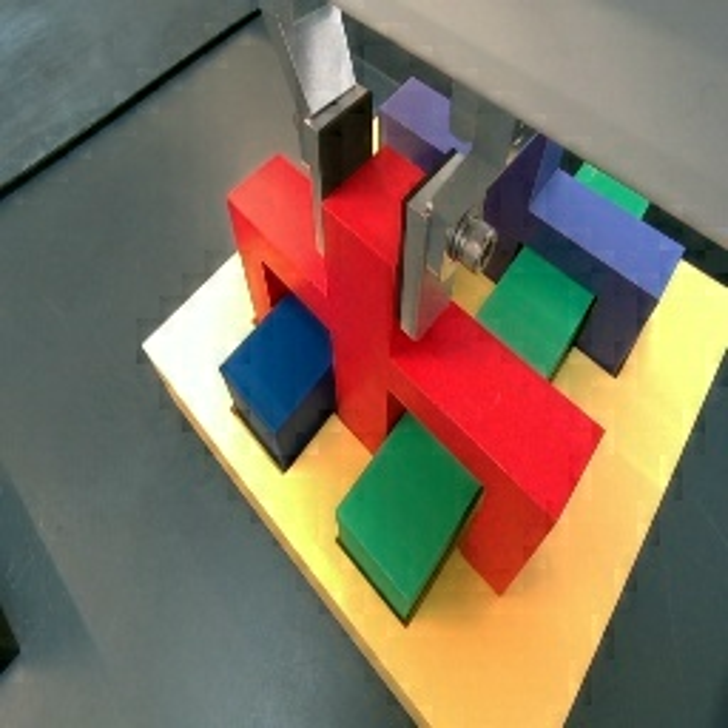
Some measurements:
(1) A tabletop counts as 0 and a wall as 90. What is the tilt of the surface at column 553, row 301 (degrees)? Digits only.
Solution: 2
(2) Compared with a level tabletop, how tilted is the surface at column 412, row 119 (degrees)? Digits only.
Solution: 4
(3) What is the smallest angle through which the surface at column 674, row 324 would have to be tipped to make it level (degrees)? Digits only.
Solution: 1
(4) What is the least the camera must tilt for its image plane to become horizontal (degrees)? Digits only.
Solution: 32
